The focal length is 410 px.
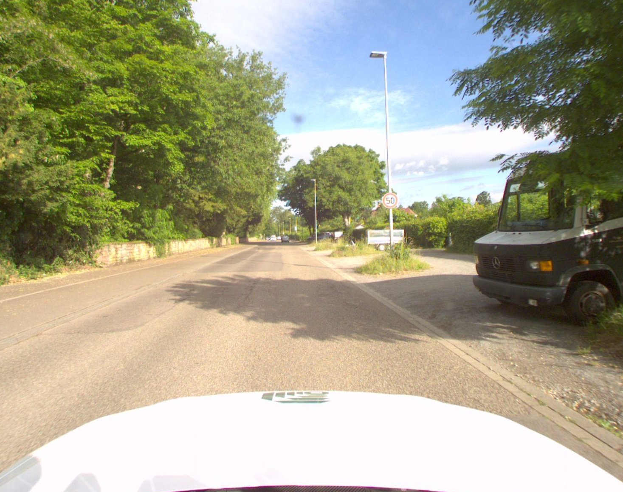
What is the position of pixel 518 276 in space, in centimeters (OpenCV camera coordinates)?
(308, 44, 637)

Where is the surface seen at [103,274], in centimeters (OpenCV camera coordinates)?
(-694, 92, 1332)

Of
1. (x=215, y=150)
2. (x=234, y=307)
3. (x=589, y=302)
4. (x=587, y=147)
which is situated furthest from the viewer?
(x=215, y=150)

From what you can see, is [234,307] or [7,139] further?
[7,139]

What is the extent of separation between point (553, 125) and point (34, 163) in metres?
12.8

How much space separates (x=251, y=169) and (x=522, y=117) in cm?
3938

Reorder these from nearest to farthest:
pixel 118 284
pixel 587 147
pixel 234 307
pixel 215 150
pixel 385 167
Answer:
pixel 587 147, pixel 234 307, pixel 118 284, pixel 215 150, pixel 385 167

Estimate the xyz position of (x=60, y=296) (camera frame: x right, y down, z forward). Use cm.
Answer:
(-528, 105, 840)

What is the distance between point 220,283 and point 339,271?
5401 millimetres

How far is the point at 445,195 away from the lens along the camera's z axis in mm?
30816

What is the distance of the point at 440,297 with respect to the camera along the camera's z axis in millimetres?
8379

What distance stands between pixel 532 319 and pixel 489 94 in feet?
10.8

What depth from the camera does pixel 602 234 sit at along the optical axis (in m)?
6.06

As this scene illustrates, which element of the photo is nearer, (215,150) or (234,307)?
(234,307)

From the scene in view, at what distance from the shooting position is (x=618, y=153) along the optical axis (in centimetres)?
501

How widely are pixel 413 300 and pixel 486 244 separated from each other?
2.00m

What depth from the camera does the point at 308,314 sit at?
694 centimetres

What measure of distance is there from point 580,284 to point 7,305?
943cm

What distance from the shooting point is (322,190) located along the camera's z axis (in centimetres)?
5383

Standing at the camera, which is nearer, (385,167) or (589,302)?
(589,302)

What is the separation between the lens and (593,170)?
4.21 metres

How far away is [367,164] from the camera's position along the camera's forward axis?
183 ft

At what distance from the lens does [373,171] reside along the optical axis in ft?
205
